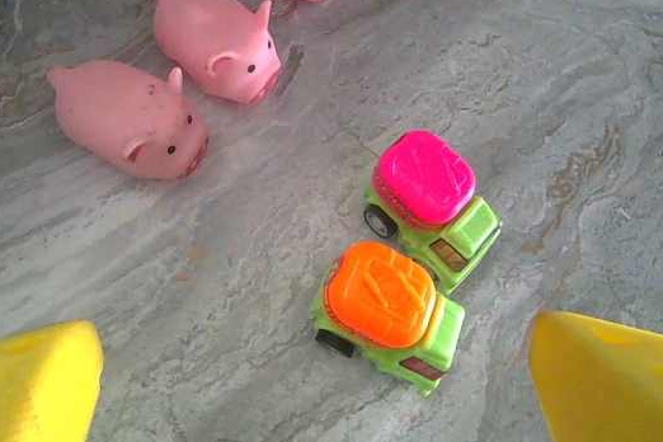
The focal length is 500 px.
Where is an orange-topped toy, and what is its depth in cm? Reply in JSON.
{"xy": [379, 302], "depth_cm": 13.4}
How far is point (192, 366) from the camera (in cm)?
15.3
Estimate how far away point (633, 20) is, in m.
0.239
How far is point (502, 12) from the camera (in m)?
0.223
